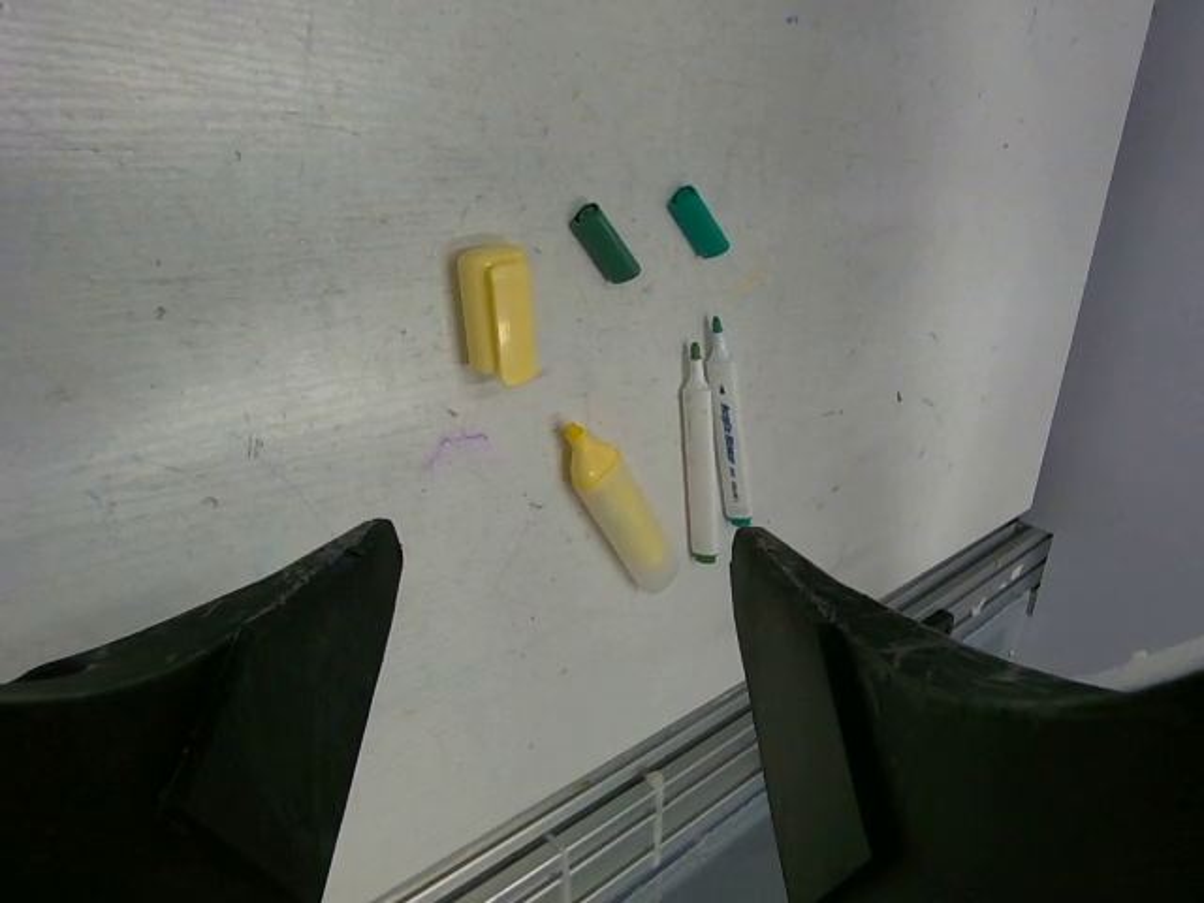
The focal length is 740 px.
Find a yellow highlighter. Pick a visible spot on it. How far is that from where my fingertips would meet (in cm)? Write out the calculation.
Where the fingertips would meet: pixel (561, 542), depth ≈ 14.9 cm
Yellow highlighter: pixel (604, 480), depth ≈ 29.5 cm
Ahead = object depth - fingertip depth = 29.5 - 14.9 = 14.6 cm
Right of the fingertips ≈ 1.2 cm
Down from the fingertips ≈ -0.8 cm
Distance = √(ahead² + right² + down²) = √(14.6² + 1.2² + (-0.8)²) = 14.7 cm
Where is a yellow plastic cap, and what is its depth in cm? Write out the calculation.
Location: (495, 273)
Opposite edges: (491, 247), (506, 384)
Span in pixels = √((506 - 491)² + (384 - 247)²) = 138 px
Real span ≈ 4.4 cm
Depth = focal length × real span / span in pixels = 740 × 4.4 / 138 = 23.6 cm
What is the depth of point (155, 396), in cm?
19.7
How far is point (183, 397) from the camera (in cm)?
20.1
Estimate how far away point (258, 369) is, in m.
0.212
